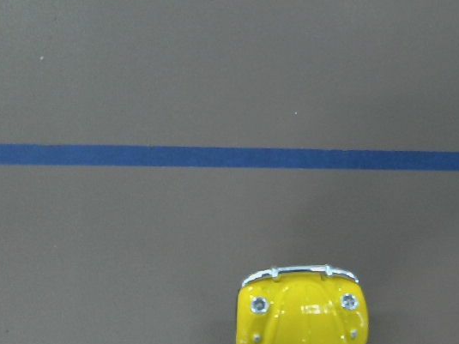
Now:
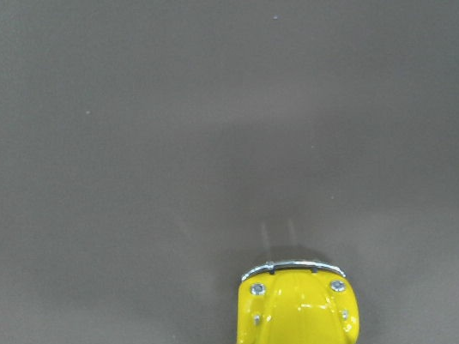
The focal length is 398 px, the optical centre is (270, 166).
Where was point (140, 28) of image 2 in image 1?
[180, 270]
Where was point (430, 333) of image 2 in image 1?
out of view
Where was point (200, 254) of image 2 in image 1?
out of view
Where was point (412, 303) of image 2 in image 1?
out of view
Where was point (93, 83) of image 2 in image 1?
[134, 320]
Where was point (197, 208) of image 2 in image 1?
out of view
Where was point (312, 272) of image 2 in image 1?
moved
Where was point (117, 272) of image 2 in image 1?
out of view
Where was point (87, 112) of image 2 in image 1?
out of view
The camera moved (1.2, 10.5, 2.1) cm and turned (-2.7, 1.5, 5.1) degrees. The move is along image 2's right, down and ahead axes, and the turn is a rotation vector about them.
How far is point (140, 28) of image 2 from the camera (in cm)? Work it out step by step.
Match in image 1: (180, 270)
Lens distortion: small
Corrected for the turn = (180, 270) rotated by (2.7, -1.5, -5.1) degrees = (179, 259)
Disparity in y = 259 − 28 = 231 px
Pixels from centre = 259 − 166 = 93 px
Depth = (focal length × move down − pixels from centre × move ahead) / disparity = (398 × 10.5 − 93 × 2.1) / 231 = (4179 − 195.3) / 231 = 3983.7 / 231 = 17.2 cm
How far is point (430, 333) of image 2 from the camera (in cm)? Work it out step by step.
Match in image 1: out of view, so can't triangulate
Depth ≈ 18.0 cm
